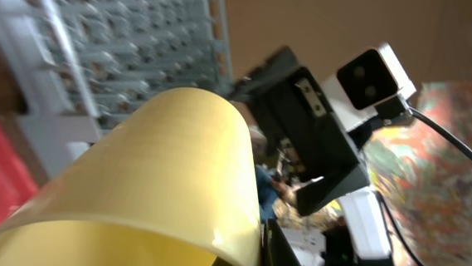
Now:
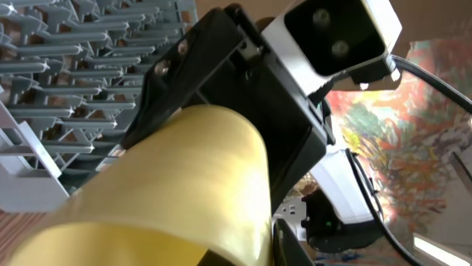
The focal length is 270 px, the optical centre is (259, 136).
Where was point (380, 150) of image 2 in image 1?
[398, 189]
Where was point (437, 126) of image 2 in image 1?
[458, 167]
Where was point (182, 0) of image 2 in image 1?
[219, 45]
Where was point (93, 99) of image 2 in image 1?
hidden
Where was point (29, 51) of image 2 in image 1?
[103, 84]
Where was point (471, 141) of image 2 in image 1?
out of view
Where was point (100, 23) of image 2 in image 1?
[154, 62]
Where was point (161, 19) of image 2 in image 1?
[200, 59]
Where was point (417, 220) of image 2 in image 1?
out of view
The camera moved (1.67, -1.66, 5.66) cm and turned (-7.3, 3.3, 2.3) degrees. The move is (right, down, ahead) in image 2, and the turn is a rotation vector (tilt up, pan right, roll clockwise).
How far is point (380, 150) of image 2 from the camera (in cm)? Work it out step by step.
In image 1: (398, 189)
Lens distortion: small
Without the rotation = (398, 189) rotated by (7.3, -3.3, -2.3) degrees = (378, 148)
Disparity in x = 378 - 380 = -2 px, too small to triangulate
Estimated depth ≈ 296.2 cm
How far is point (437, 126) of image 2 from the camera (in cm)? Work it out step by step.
In image 1: (458, 167)
Lens distortion: small
Without the rotation = (458, 167) rotated by (7.3, -3.3, -2.3) degrees = (434, 125)
Disparity in x = 434 - 437 = -3 px, too small to triangulate
Estimated depth ≈ 270.3 cm
